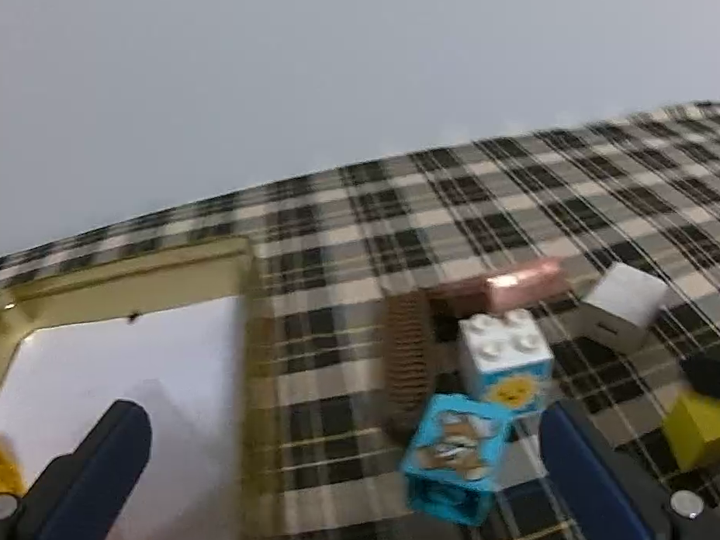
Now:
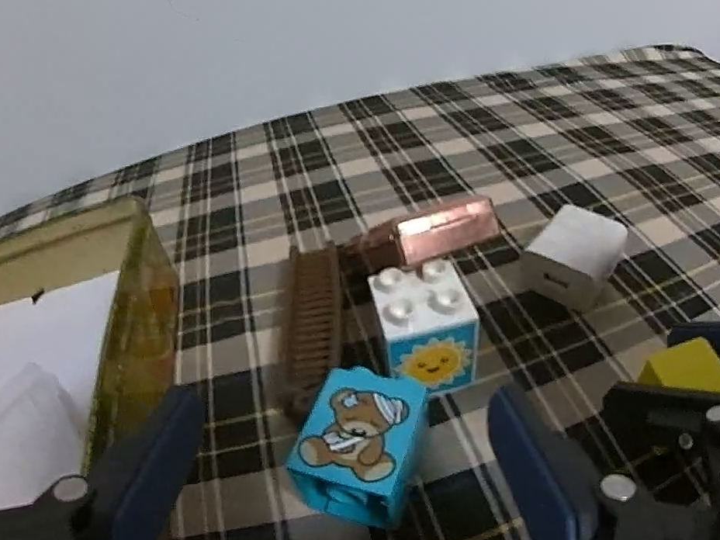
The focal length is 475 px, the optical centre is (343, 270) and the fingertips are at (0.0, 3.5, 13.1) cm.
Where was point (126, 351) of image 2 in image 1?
[251, 373]
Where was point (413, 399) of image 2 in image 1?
[501, 419]
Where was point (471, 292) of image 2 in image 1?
[543, 336]
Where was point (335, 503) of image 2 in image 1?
[432, 503]
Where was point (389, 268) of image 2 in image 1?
[479, 314]
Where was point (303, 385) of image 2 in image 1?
[404, 407]
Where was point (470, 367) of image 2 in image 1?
[540, 397]
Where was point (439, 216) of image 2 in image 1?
[522, 273]
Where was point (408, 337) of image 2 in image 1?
[496, 371]
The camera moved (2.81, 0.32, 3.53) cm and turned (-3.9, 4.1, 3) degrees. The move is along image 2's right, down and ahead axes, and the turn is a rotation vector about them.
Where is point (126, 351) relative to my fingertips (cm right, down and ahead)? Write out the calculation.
Match in image 1: (251, 373)
Lens distortion: too large to triangulate
Depth ≈ 15.2 cm
Right of the camera ≈ -7.6 cm
Down from the camera ≈ 2.8 cm
Offset = (right, down, depth) - fingertips = (-7.6, 2.8, 15.2) - (0.0, 3.5, 13.1) = (-7.6, -0.7, 2.1) cm
Would closing now pinch that exact spot? no
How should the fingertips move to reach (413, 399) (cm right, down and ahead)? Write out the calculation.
Match in image 1: (501, 419)
Lens distortion: too large to triangulate
Depth ≈ 13.2 cm
Right of the camera = (x - centre x) × depth / focal length = (413 - 343) × 13.2 / 475 = 1.9 cm
Down from the camera = (y - centre y) × depth / focal length = (399 - 270) × 13.2 / 475 = 3.6 cm
Offset = (right, down, depth) - fingertips = (1.9, 3.6, 13.2) - (0.0, 3.5, 13.1) = (1.9, 0.1, 0.1) cm
Would closing now pinch that exact spot? maybe
